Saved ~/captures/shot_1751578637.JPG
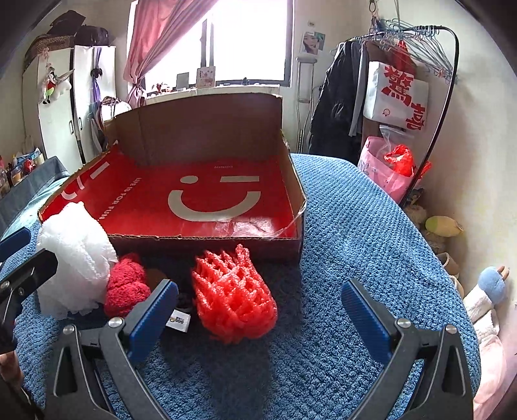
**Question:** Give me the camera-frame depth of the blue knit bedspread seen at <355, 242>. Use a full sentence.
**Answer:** The camera sees the blue knit bedspread seen at <355, 242> at a depth of 21.1 centimetres.

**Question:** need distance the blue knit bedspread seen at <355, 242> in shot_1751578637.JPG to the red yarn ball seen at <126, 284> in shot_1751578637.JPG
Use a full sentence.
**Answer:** Measured in 3D, the distance from the blue knit bedspread seen at <355, 242> in shot_1751578637.JPG to the red yarn ball seen at <126, 284> in shot_1751578637.JPG is 22.9 centimetres.

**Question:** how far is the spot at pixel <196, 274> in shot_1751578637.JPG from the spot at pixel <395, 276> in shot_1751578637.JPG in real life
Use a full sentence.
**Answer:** Measured in 3D, the distance from the spot at pixel <395, 276> in shot_1751578637.JPG to the spot at pixel <196, 274> in shot_1751578637.JPG is 19.0 centimetres.

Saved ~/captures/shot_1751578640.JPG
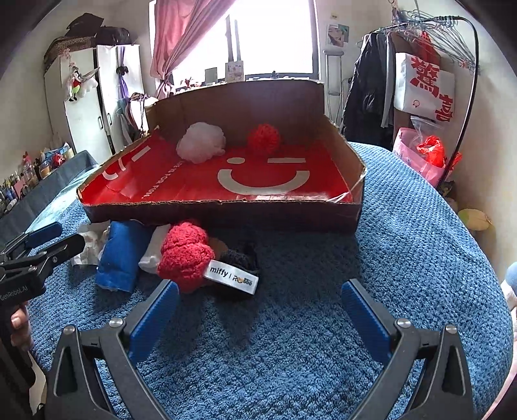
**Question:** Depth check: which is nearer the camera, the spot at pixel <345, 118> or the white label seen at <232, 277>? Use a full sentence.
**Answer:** In the depth comparison of the spot at pixel <345, 118> and the white label seen at <232, 277>, the closer one is the white label seen at <232, 277>.

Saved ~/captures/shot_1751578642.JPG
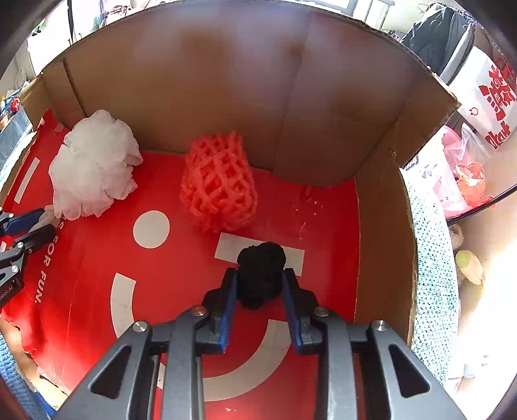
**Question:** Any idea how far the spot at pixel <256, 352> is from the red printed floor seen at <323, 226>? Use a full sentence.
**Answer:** The real-world distance between the spot at pixel <256, 352> and the red printed floor seen at <323, 226> is approximately 10.9 centimetres.

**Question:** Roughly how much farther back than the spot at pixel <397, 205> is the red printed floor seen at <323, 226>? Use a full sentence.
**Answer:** The camera's distance to the red printed floor seen at <323, 226> is greater than its distance to the spot at pixel <397, 205> by 6.6 centimetres.

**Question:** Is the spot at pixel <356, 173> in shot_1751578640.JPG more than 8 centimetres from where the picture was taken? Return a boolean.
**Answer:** True

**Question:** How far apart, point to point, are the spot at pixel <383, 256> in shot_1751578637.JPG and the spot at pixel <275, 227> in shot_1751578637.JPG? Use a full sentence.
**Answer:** Going straight from the spot at pixel <383, 256> in shot_1751578637.JPG to the spot at pixel <275, 227> in shot_1751578637.JPG covers 13.1 centimetres.

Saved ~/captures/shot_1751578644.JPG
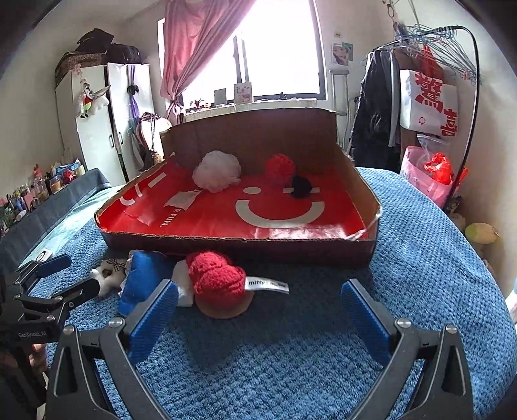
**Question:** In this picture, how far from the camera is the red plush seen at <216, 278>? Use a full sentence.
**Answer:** Along the camera's viewing axis, the red plush seen at <216, 278> is 14.3 centimetres out.

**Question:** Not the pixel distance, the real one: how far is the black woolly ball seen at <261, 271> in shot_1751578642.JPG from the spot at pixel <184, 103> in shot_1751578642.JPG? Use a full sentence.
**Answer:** The straight-line distance between the black woolly ball seen at <261, 271> in shot_1751578642.JPG and the spot at pixel <184, 103> in shot_1751578642.JPG is 12.4 centimetres.

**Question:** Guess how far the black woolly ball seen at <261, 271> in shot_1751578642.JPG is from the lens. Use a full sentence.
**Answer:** Measured from the camera, the black woolly ball seen at <261, 271> in shot_1751578642.JPG is 11.2 centimetres away.

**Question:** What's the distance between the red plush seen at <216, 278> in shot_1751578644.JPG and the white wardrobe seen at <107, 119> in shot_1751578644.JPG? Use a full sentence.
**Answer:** The Euclidean distance from the red plush seen at <216, 278> in shot_1751578644.JPG to the white wardrobe seen at <107, 119> in shot_1751578644.JPG measures 190.4 centimetres.

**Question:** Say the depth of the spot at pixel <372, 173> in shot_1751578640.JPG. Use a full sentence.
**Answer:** The distance between the lens and the spot at pixel <372, 173> in shot_1751578640.JPG is 28.0 centimetres.

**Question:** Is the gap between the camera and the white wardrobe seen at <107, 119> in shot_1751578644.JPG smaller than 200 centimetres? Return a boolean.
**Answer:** True

